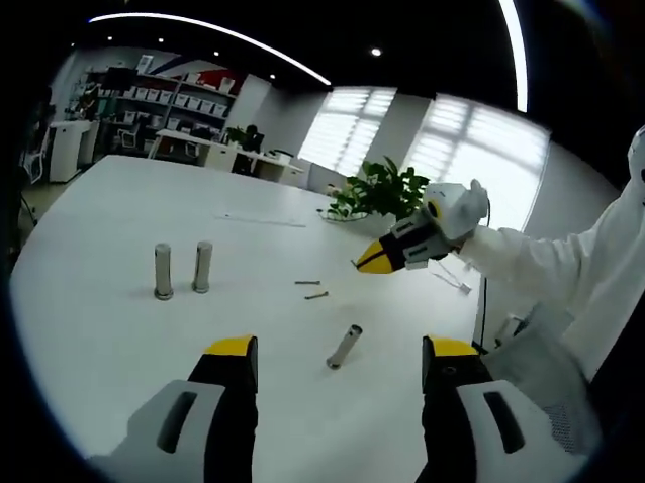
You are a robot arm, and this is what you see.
the potted plant at (384, 191) z distance from camera: 0.90m
the spot at (343, 142) z distance from camera: 3.38m
the spot at (180, 352) z distance from camera: 0.15m
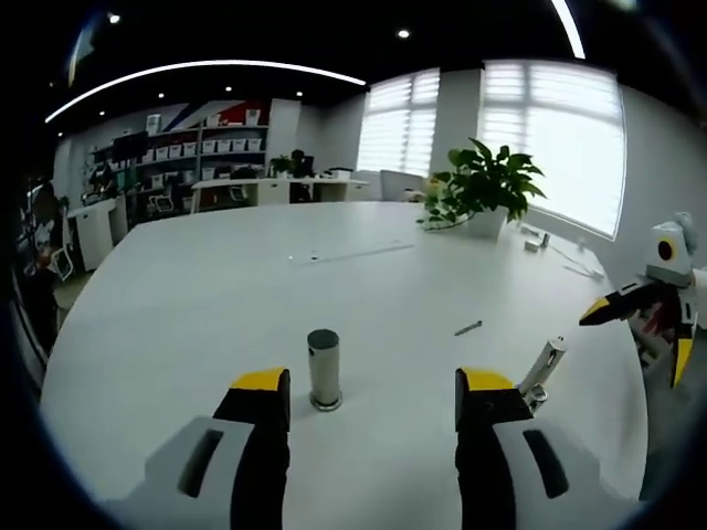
the bare pin at (322, 367) z distance from camera: 0.13m
the spot at (390, 136) z distance from camera: 3.26m
the spot at (230, 112) z distance from camera: 3.43m
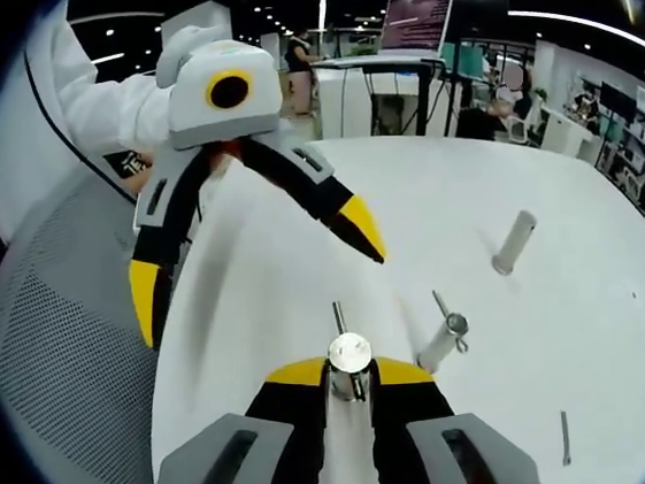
the spot at (163, 296) z distance from camera: 0.12m
the spot at (530, 305) z distance from camera: 0.16m
the spot at (164, 331) z distance from camera: 0.18m
